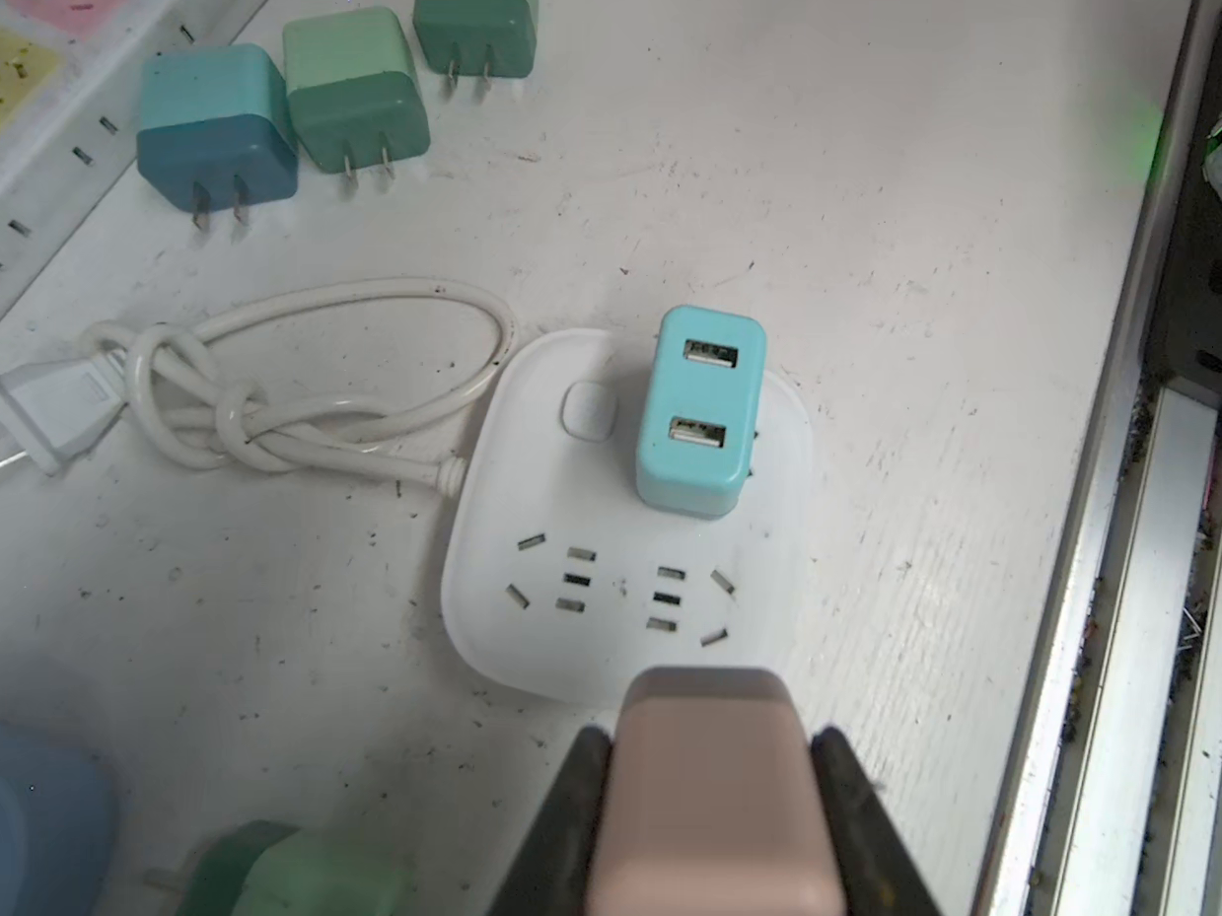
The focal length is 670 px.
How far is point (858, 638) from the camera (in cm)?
21.0
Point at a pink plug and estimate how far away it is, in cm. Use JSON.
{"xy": [712, 848], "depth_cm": 6.5}
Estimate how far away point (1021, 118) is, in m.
0.28
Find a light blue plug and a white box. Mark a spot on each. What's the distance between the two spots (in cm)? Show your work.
Light blue plug: at (697, 406), depth ~ 15.2 cm
White box: at (625, 611), depth ~ 17.8 cm
Offset in the image plane ~ 5.6 cm
Depth offset = 17.8 - 15.2 = 2.6 cm
Distance = sqrt(offset in the image plane**2 + depth offset**2) = sqrt(5.6**2 + 2.6**2) = 6.2 cm
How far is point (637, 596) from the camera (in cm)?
18.0
